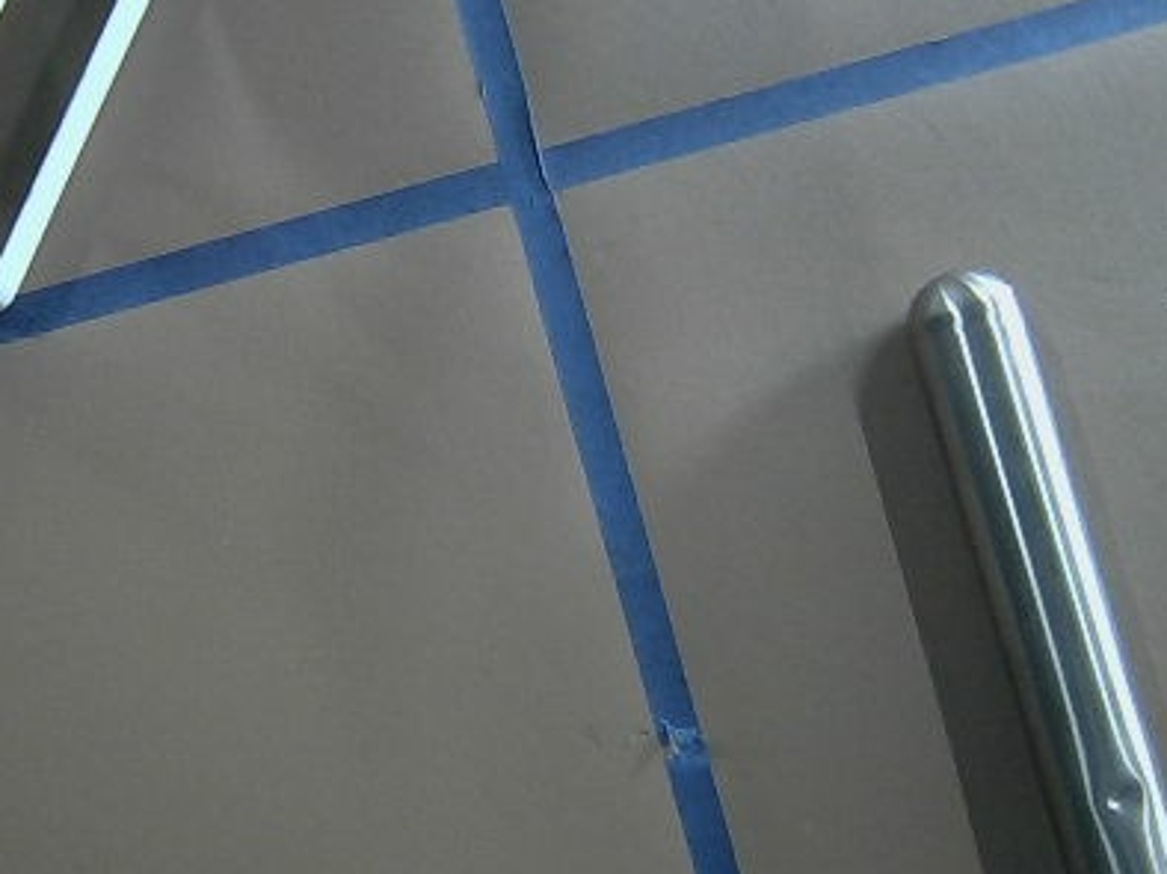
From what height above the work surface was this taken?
It's 313 mm up.

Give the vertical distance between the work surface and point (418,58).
Its height is 0 mm.

